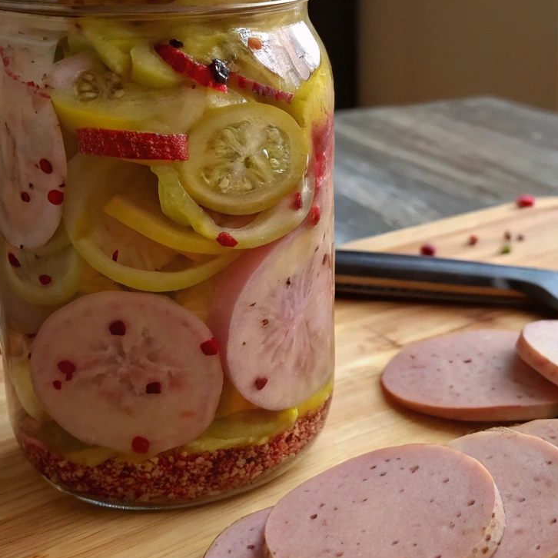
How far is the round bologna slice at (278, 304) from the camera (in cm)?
28.3
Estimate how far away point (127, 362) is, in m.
0.271
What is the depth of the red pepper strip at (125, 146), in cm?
24.9
